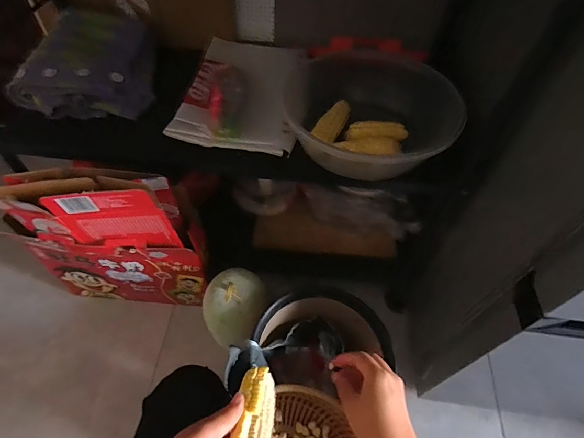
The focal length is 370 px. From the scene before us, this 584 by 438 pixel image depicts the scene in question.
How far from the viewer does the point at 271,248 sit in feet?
3.184

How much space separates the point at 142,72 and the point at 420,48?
0.620m

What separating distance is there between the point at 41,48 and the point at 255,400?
86.0cm

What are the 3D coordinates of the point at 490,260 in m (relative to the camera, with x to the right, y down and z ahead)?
(0.319, 0.067, 0.627)

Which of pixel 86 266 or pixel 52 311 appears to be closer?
pixel 86 266

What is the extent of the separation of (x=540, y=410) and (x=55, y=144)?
1.197m

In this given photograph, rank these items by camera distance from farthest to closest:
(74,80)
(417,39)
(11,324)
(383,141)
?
1. (11,324)
2. (417,39)
3. (74,80)
4. (383,141)

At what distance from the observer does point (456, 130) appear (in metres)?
0.600

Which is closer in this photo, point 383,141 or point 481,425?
point 383,141

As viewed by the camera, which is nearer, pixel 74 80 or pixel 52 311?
pixel 74 80

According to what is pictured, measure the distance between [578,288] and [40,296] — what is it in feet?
3.938

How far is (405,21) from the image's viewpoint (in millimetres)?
835

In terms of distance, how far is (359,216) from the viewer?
0.872m

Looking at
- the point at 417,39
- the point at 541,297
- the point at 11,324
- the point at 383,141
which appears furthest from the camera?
the point at 11,324

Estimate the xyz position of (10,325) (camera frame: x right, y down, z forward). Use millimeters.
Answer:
(-782, 296, 952)

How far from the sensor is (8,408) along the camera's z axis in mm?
817

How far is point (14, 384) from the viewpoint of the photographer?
0.853 meters

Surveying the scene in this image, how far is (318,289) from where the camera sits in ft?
3.308

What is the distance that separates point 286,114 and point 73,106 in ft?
1.433

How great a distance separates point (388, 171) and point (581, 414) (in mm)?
726

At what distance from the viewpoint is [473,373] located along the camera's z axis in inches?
35.83

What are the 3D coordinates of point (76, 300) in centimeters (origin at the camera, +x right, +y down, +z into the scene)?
(-61.4, 23.1, 99.3)

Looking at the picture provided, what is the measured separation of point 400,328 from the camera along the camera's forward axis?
97.8 cm
